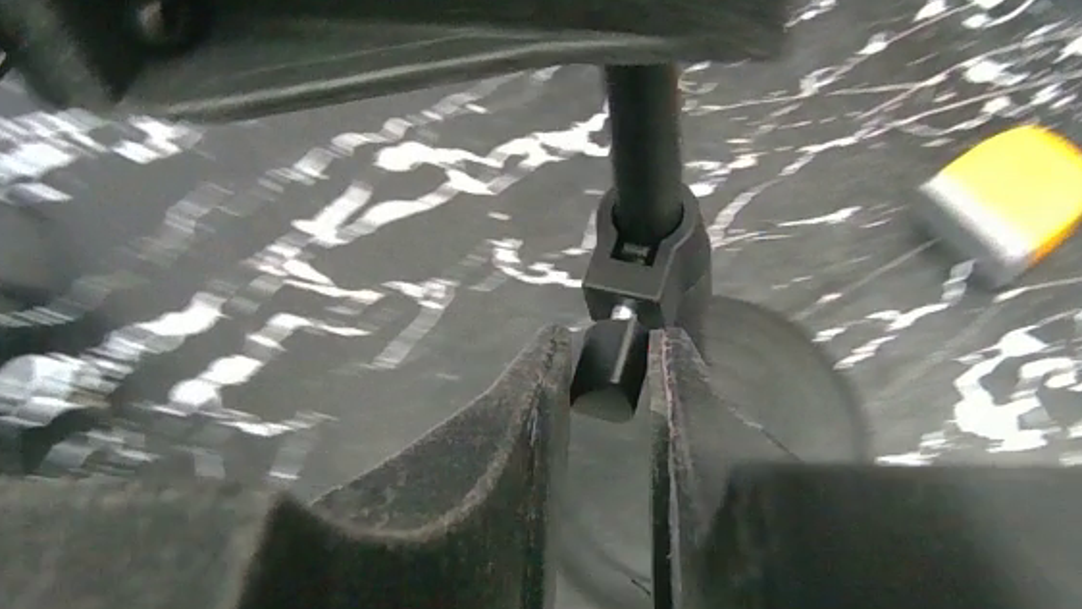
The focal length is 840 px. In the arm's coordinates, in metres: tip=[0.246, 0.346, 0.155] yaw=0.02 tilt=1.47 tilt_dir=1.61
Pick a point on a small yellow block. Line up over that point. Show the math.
Small yellow block: pixel (1005, 203)
Where the gripper would land: (608, 344)
Offset right in the picture ≈ 0.114 m
Offset up in the picture ≈ 0.104 m
Picture right, in the arm's axes = (cos(yaw), sin(yaw)) = (cos(0.02), sin(0.02)) = (1.000, 0.020)
Picture up, in the arm's axes = (-sin(yaw), cos(yaw)) = (-0.020, 1.000)
Move = offset right × picture right + offset up × picture up = 0.114 × (1.000, 0.020) + 0.104 × (-0.020, 1.000) = (0.112, 0.106) m
Target = tip + move = (0.246, 0.346) + (0.112, 0.106) = (0.358, 0.452) m
Distance to move = √(0.112² + 0.106²) = 0.154 m
Lined up to begin with (within 0.02 m)? 0.154 ≥ 0.02, so no
